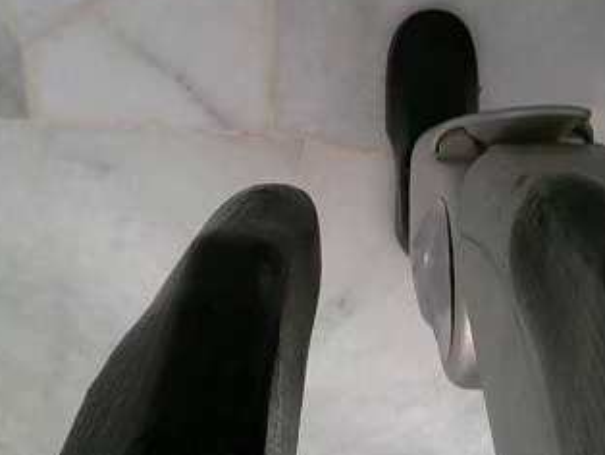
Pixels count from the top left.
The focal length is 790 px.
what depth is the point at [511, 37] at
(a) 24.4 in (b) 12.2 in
a
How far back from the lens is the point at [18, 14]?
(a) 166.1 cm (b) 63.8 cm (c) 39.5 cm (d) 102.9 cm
b
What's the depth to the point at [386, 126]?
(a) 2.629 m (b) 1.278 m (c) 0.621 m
c
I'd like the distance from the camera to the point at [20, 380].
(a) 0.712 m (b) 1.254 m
a
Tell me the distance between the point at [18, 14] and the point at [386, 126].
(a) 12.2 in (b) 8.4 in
a
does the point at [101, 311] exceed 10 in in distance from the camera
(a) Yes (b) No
a
